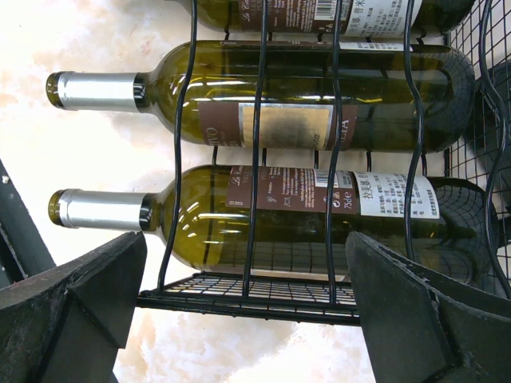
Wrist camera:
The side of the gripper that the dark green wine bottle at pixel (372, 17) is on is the right.
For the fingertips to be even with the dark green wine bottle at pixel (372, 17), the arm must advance 17.0 centimeters.
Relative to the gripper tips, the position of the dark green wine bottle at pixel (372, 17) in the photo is higher.
